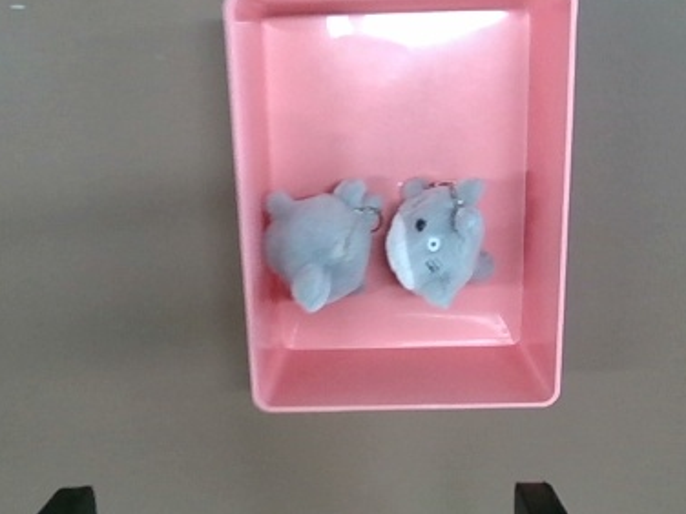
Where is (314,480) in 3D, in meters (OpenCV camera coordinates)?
(-0.028, 0.218, 0.694)

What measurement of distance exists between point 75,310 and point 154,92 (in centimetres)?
21.6

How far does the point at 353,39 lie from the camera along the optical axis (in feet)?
1.887

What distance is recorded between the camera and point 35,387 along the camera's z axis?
67.8cm

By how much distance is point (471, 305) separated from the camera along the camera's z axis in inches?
25.06

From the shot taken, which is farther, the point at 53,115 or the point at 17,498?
the point at 17,498

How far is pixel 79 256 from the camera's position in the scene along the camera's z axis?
0.638 meters

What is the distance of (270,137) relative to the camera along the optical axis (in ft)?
1.975

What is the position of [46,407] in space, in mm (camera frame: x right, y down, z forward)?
(-285, 145, 684)

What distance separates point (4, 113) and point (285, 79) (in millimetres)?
245

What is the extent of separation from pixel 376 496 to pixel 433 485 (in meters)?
0.056

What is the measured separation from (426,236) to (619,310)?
214mm

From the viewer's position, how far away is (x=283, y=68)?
585 mm

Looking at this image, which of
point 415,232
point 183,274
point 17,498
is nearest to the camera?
point 415,232

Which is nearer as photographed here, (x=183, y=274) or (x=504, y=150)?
(x=504, y=150)

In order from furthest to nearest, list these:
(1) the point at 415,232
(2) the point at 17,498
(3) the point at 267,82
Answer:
(2) the point at 17,498
(3) the point at 267,82
(1) the point at 415,232

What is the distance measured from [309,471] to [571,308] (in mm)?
294

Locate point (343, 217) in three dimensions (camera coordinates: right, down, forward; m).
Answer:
(0.001, -0.032, 0.567)

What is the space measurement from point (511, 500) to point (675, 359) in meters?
0.206

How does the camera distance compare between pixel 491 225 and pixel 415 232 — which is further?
pixel 491 225

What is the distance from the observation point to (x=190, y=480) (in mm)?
699

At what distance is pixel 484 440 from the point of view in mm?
674

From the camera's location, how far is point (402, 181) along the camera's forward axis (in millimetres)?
608
